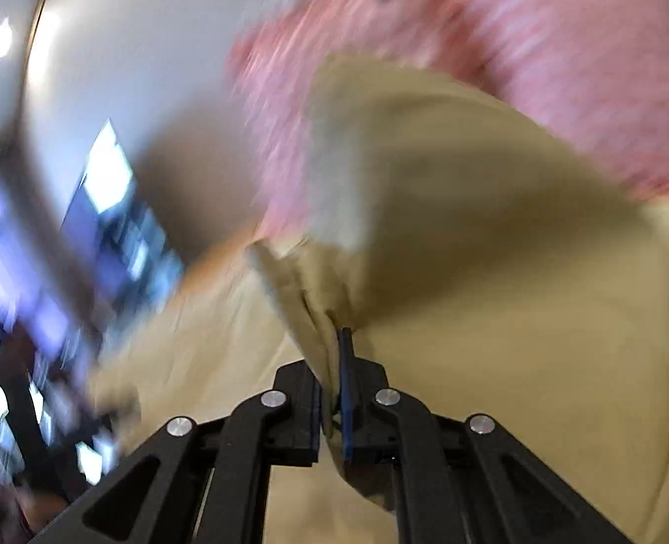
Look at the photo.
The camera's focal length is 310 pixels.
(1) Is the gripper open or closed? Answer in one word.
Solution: Closed
(2) Pixel (406,405) or the spot at (506,288): which one is nearer the camera? Tell me briefly.
Solution: Should be pixel (406,405).
(3) what's the gap in depth from pixel (284,381) to pixel (185,350)
I need it in centimeters. Tell me briefly.
Solution: 27.5 cm.
(4) Say how much deeper pixel (175,354) sits than pixel (174,410). I need it in centimeters. Tell me briefly.
Solution: Just about 10.2 cm.
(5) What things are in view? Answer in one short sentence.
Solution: A black gripper, tan fabric, fluffy pink material and a blurry background with bright patches are in view.
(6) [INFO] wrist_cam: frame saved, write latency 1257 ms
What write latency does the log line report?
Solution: 1257 ms
(7) Estimate how far from the lens pixel (180,321) is. I need it in centimeters. Tell me briefly.
Solution: About 44.8 cm from the camera.
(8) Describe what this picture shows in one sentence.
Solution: A black two-fingered gripper pinches a fold of tan cloth in front of something pink and fluffy, with a tilted, blurry room behind.
